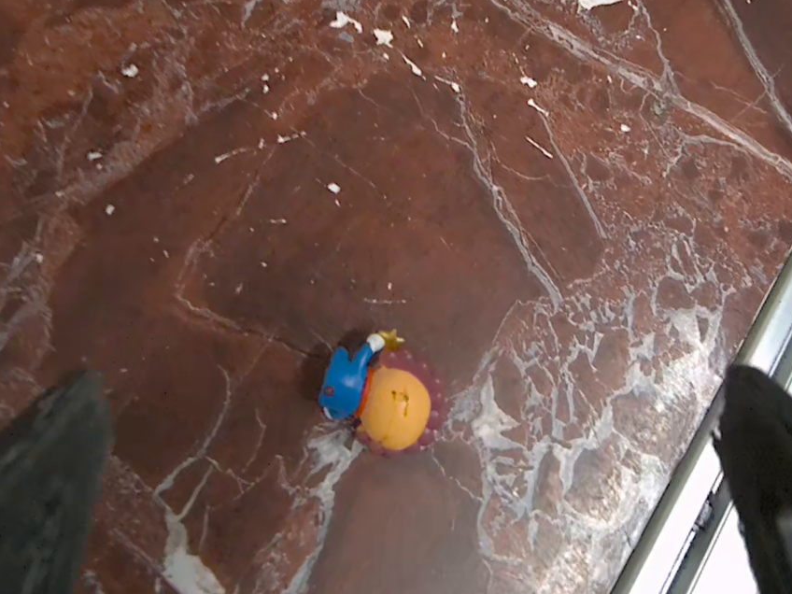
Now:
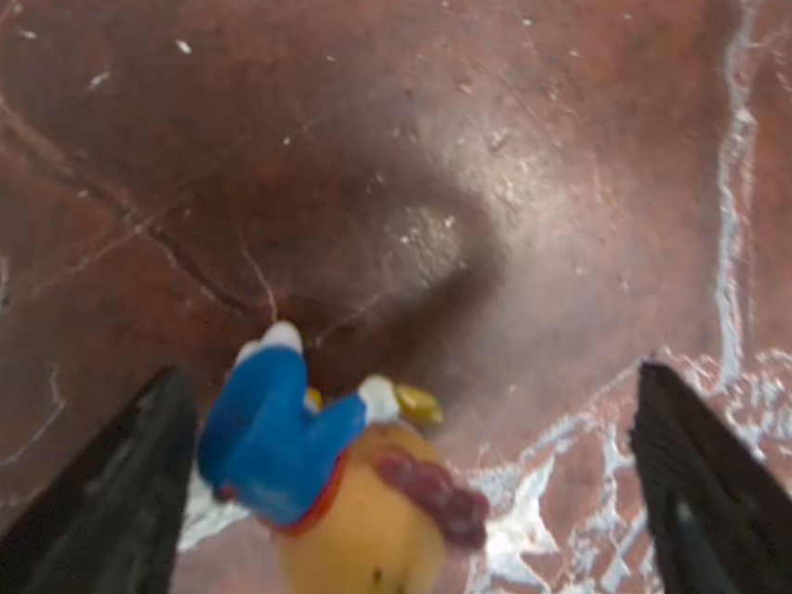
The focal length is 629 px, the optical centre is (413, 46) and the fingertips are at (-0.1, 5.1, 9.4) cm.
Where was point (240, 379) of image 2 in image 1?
[327, 376]
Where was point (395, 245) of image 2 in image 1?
[371, 304]
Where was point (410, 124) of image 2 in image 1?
[357, 255]
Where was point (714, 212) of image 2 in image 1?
[505, 232]
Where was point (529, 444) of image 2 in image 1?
[474, 372]
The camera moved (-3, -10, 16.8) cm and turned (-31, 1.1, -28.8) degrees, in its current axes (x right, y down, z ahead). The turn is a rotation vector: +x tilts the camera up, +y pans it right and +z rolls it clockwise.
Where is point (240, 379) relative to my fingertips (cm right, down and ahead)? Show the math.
In image 1: (327, 376)
Lens distortion: small
Corrected for the turn = (327, 376) rotated by (31, -1.1, 28.8) degrees = (269, -53)
Parallax in y = -53 − 379 = -432 px
Pixels from centre = -53 − 46 = -99 px
Depth = (focal length × move down − pixels from centre × move ahead) / parallax = (629 × (-10) − (-99) × 16.8) / (-432) = (-6290 − (-1663.2)) / (-432) = -4626.8 / (-432) = 10.7 cm
Right of the camera ≈ -2.9 cm
Down from the camera ≈ 5.3 cm
Offset = (right, down, depth) − fingertips = (-2.9, 5.3, 10.7) − (-0.1, 5.1, 9.4) = (-2.8, 0.2, 1.3) cm
If I closed now, would that point be between the fingertips? maybe
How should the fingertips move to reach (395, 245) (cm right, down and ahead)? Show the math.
In image 1: (371, 304)
Lens distortion: small
Corrected for the turn = (371, 304) rotated by (31, -1.1, 28.8) degrees = (331, -89)
Parallax in y = -89 − 245 = -334 px
Pixels from centre = -89 − 46 = -135 px
Depth = (focal length × move down − pixels from centre × move ahead) / parallax = (629 × (-10) − (-135) × 16.8) / (-334) = (-6290 − (-2268)) / (-334) = -4022 / (-334) = 12.0 cm
Right of the camera ≈ -0.3 cm
Down from the camera ≈ 3.5 cm
Offset = (right, down, depth) − fingertips = (-0.3, 3.5, 12.0) − (-0.1, 5.1, 9.4) = (-0.2, -1.6, 2.6) cm
If I closed now, would that point be between the fingertips? no
